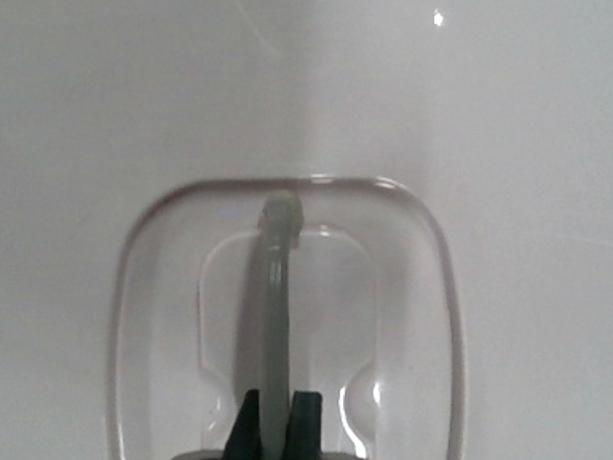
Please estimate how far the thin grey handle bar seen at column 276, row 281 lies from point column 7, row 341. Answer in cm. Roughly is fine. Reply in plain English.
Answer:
Just about 8 cm.
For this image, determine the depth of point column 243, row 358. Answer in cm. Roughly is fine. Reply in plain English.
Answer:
The depth is 18 cm.
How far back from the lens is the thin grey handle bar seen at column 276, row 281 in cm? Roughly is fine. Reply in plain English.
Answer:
About 17 cm.
